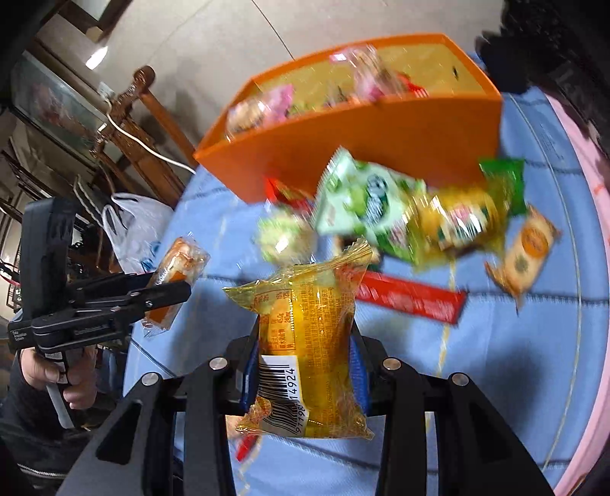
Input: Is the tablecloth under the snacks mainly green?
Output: No, it is mainly blue.
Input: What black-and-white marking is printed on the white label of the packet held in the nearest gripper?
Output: A striped barcode with digits
Input: Find the depth of the wooden chair at (166,122). Report lengths in millimetres. No need to be exact.
Output: The depth of the wooden chair at (166,122) is 455 millimetres.
Input: How far apart are the yellow snack packet at (309,343) and the red bar at (412,298) in real space, point to point (millimetres)? No need to be exact.
Output: The distance separating the yellow snack packet at (309,343) and the red bar at (412,298) is roughly 124 millimetres.
Input: How far into the scene is the red bar at (412,298), counting from the camera (millimetres)? No need to be exact.
Output: The estimated depth of the red bar at (412,298) from the camera is 182 millimetres.
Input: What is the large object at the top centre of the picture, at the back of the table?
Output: It is an orange open-topped box with some wrapped snacks inside.
Input: Identify the one closer to the camera: the orange box at (366,153) or the yellow snack packet at (309,343).
Output: Comparing the orange box at (366,153) and the yellow snack packet at (309,343), the smaller distance from the camera belongs to the yellow snack packet.
